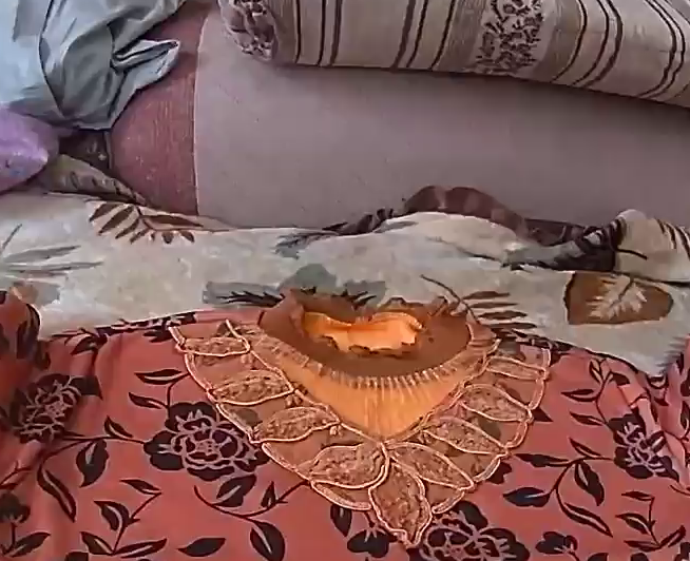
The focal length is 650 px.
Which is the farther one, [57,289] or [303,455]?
[57,289]

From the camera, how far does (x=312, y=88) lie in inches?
26.09

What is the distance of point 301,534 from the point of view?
0.330 metres

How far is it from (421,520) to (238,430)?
126 mm

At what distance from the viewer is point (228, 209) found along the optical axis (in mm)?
678

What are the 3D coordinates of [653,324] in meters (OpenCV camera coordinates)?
(0.309, 0.027, 0.597)

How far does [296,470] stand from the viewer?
37.1 centimetres

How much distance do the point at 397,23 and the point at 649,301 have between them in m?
0.371

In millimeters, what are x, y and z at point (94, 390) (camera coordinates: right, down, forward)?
(-166, 70, 402)

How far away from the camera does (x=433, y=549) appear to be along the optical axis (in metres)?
0.334

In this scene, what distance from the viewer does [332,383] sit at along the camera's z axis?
442mm

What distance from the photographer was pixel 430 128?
2.225ft

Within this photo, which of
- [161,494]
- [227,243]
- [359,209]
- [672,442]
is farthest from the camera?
[359,209]

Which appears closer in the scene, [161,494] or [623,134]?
[161,494]

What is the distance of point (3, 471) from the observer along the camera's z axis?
1.026 feet

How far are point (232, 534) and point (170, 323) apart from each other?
0.635 ft

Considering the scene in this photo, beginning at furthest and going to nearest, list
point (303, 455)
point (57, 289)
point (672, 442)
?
point (57, 289), point (672, 442), point (303, 455)

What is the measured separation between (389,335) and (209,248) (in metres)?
0.206

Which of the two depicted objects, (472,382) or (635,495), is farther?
(472,382)

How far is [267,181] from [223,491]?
395 mm

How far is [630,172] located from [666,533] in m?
0.476

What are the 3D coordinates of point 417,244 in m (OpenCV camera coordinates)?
(0.073, -0.038, 0.650)

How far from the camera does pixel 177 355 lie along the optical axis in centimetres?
44.2
